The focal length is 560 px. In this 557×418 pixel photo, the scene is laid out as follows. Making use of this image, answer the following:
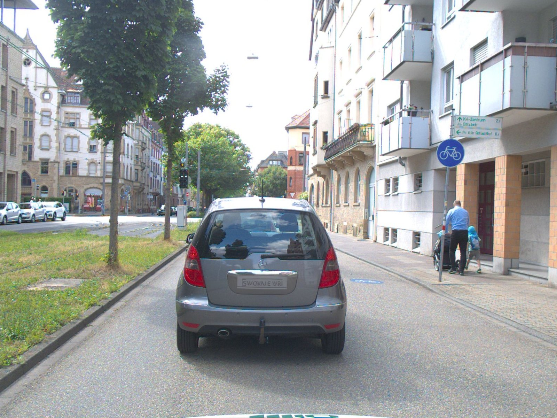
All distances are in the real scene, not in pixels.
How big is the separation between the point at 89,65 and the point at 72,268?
422 centimetres

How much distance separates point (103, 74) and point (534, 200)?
11.4 metres

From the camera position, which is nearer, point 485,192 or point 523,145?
point 523,145

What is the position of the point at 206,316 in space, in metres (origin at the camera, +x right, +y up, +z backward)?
(-0.68, -0.97, -5.35)

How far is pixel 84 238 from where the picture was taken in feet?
76.5

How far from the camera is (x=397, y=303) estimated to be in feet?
31.1

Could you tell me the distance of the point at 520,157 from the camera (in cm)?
1397

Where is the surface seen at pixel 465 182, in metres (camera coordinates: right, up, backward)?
(5.46, 0.73, -16.55)

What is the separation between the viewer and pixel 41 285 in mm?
9660

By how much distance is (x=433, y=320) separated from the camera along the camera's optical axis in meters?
8.07

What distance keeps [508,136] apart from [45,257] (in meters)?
12.3

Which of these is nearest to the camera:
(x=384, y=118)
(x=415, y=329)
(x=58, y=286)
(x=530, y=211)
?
(x=415, y=329)

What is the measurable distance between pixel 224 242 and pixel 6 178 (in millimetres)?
46426

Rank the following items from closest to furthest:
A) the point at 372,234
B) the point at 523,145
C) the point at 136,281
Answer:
the point at 136,281, the point at 523,145, the point at 372,234

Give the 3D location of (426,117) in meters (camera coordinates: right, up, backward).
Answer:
(5.07, 2.97, -19.33)

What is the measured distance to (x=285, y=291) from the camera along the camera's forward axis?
5.47 metres

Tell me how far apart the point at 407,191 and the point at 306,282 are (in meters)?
17.4

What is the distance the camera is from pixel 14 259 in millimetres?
14474

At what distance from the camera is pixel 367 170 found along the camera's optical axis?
29169 millimetres

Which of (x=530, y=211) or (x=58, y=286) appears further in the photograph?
(x=530, y=211)

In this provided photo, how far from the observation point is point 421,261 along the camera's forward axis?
17028mm

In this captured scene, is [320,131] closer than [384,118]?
No

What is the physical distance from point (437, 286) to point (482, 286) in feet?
3.03
